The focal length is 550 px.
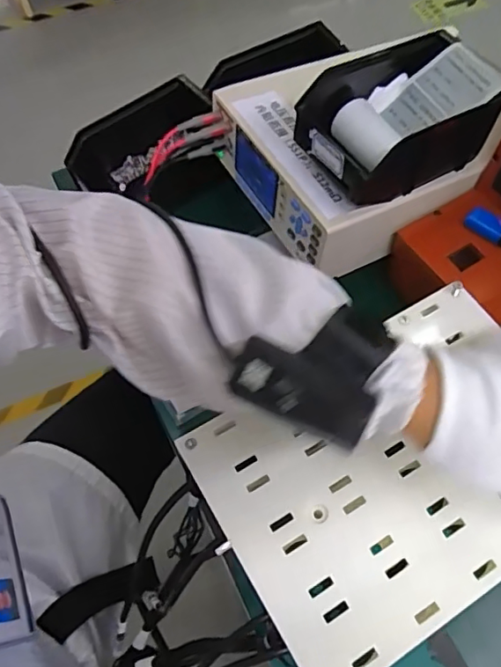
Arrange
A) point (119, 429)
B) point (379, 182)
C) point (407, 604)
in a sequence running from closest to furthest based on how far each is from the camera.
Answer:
point (407, 604) → point (379, 182) → point (119, 429)

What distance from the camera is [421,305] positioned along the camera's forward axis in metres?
0.394

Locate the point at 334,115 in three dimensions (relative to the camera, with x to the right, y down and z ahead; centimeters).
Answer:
(8.0, -19.6, 50.4)

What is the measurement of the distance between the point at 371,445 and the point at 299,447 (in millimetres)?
46

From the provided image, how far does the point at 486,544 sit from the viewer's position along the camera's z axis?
30.8cm

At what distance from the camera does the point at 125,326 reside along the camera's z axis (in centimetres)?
29.2

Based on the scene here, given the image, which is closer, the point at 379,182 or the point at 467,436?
the point at 467,436

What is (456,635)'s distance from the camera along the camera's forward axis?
1.395ft

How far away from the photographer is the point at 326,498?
32.9 cm

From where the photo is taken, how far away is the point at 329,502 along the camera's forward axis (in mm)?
328

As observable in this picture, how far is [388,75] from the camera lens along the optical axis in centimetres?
51.3

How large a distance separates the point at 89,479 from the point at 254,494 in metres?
0.314

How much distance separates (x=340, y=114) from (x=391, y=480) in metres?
0.335

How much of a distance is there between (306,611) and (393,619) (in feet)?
0.158

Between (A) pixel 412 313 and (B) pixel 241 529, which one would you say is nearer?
(B) pixel 241 529

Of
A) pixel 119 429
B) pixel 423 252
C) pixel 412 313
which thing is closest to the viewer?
pixel 412 313

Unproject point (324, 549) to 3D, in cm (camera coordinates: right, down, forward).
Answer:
(4.5, 12.9, 31.4)

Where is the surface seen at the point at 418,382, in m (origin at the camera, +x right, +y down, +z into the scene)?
(0.088, 0.026, 0.274)

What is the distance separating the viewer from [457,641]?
42.4cm

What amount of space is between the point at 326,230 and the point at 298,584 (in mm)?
297

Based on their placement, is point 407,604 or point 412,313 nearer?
point 407,604

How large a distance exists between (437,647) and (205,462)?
0.855 ft

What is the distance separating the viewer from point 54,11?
211.4cm
